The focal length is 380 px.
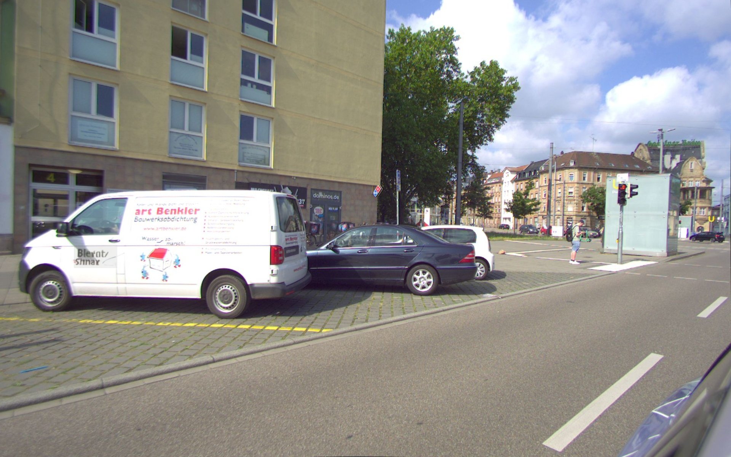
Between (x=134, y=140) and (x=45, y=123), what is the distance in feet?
8.15

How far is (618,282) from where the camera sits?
10126 millimetres

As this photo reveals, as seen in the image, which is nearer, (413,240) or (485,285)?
(413,240)

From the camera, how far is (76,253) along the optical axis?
562 centimetres

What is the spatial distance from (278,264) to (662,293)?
8641 millimetres

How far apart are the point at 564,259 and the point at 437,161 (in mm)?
15922

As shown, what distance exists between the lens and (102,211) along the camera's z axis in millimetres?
5695

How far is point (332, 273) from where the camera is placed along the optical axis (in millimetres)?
7978

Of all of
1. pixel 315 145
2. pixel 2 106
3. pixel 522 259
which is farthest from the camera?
pixel 315 145

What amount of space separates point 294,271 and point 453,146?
3042 centimetres

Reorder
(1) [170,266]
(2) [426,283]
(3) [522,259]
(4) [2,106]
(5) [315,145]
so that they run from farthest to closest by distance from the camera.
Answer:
(5) [315,145] > (3) [522,259] > (4) [2,106] > (2) [426,283] > (1) [170,266]

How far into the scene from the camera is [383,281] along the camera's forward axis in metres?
7.85

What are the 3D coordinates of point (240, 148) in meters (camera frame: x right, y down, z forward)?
(-5.24, -3.17, 16.50)

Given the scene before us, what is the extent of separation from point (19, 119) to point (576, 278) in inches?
679

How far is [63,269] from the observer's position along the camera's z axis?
563cm

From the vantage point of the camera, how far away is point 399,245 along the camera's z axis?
782cm

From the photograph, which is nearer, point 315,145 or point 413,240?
point 413,240

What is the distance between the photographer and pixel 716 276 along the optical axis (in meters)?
11.7

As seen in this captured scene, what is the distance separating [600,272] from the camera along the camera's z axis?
12.0 m

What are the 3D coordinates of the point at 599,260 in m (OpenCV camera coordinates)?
(10.30, 1.50, 16.31)

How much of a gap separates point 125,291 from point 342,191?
48.6 feet

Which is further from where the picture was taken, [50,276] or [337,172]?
[337,172]

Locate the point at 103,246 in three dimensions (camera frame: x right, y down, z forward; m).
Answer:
(-3.81, 0.33, 5.61)
